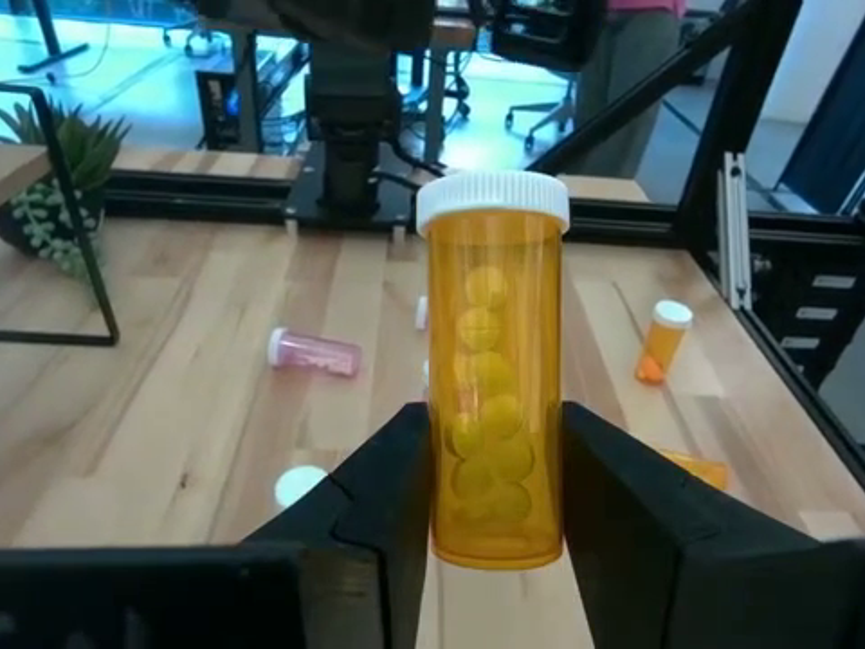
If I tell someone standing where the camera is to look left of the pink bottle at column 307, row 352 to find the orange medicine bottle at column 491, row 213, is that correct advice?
no

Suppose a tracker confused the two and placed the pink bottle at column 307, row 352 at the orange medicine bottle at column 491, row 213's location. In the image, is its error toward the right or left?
right

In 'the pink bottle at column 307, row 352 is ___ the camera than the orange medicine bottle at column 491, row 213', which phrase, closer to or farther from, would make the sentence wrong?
closer to

